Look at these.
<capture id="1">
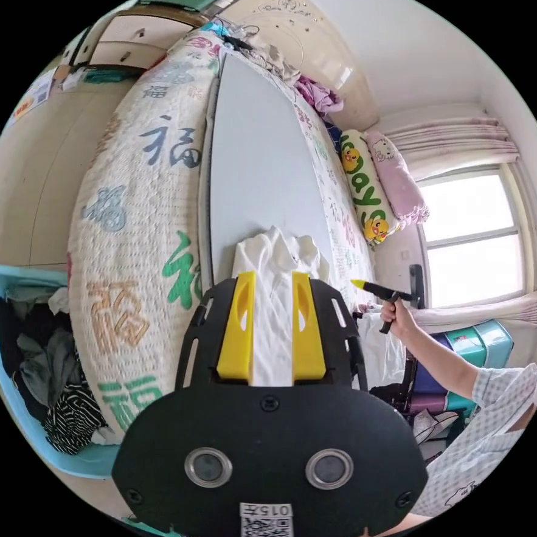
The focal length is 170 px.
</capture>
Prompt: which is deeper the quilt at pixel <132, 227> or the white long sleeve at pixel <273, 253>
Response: The white long sleeve

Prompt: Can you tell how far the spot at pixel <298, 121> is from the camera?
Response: 29.0 inches

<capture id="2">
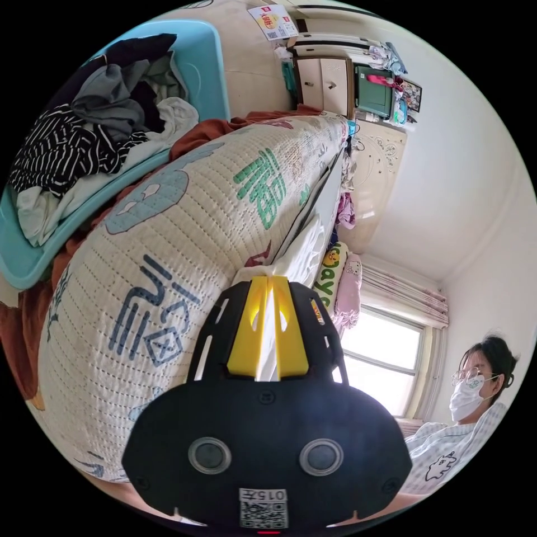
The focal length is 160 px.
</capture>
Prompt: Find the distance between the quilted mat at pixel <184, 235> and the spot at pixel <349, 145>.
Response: 66.1 inches

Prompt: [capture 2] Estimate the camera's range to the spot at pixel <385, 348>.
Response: 87.5 inches

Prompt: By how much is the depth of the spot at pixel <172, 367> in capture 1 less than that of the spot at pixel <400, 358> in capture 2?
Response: 72.9 inches

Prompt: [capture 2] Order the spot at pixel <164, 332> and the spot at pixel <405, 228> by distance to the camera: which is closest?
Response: The spot at pixel <164, 332>

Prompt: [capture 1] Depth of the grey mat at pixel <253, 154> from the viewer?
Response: 15.0 inches

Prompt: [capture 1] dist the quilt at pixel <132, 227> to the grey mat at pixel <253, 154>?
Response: 13.1 inches

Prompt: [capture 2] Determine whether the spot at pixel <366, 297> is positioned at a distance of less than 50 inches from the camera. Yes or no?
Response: No

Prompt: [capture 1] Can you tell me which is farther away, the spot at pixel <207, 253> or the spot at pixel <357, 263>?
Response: The spot at pixel <357, 263>

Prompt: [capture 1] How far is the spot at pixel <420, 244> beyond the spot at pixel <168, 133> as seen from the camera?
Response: 50.0 inches

